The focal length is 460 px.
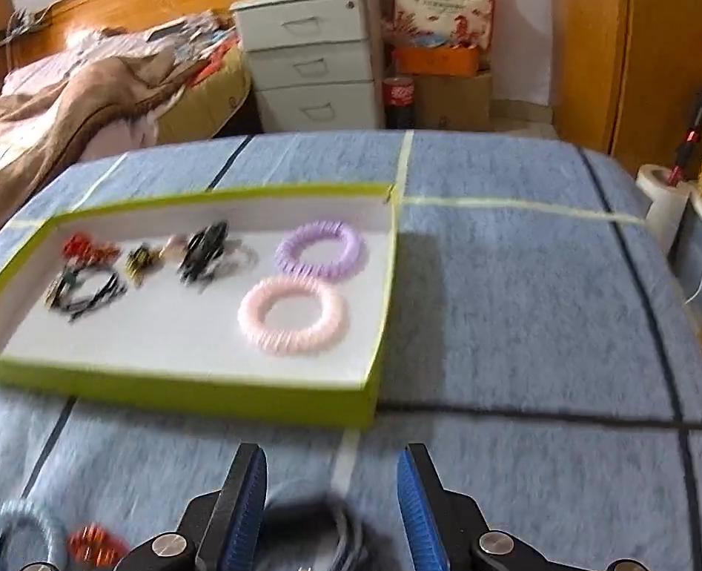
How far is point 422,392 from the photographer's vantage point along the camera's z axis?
19.8 cm

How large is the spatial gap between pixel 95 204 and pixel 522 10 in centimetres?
163.2

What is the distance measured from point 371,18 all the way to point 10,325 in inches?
50.97

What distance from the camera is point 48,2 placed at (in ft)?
5.144

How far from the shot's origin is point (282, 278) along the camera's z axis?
25.3 centimetres

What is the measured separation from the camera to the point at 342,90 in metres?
1.317

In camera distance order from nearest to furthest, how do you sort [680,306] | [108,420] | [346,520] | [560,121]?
[346,520] < [108,420] < [680,306] < [560,121]

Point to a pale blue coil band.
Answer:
(24, 540)

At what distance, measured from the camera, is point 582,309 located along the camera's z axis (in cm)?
22.5

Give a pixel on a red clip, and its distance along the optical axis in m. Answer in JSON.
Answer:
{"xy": [96, 545], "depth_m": 0.145}

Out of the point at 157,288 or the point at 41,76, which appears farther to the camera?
the point at 41,76

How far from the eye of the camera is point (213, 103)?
3.877 feet

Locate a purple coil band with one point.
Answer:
(321, 247)

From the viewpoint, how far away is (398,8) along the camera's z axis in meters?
1.361

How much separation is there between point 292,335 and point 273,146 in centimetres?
24.2

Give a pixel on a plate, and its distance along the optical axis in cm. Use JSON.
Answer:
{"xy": [164, 328], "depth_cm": 24.3}

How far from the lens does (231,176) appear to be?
0.376 m

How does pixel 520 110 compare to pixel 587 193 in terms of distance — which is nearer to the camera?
pixel 587 193

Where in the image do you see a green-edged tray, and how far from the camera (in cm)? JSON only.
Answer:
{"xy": [184, 388], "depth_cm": 18.0}

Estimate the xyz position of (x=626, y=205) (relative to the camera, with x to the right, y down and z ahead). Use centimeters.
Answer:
(20.7, -6.6, 29.6)

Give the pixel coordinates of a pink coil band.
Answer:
[291,306]

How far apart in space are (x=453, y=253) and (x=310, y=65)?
1204 millimetres

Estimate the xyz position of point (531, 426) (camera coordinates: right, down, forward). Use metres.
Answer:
(0.078, 0.058, 0.178)
